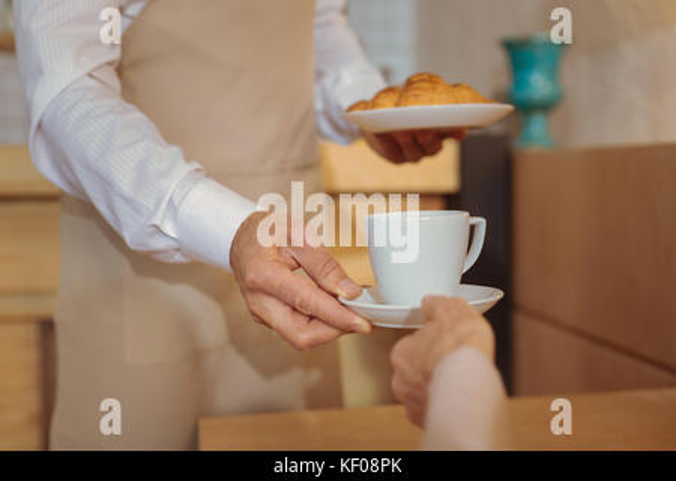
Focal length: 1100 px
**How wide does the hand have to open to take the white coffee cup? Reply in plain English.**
Side to side, the width of the white coffee cup is about 0.102 metres.

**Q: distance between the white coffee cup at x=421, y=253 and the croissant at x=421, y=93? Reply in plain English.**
The distance separating the white coffee cup at x=421, y=253 and the croissant at x=421, y=93 is roughly 0.294 metres.

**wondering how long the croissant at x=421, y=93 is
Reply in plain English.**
The length of the croissant at x=421, y=93 is about 0.159 metres.

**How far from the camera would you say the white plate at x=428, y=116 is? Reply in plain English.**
The white plate at x=428, y=116 lies at roughly 1.132 metres from the camera.

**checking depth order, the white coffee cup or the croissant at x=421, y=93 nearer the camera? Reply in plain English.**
Between the croissant at x=421, y=93 and the white coffee cup, the nearer to the camera turns out to be the white coffee cup.

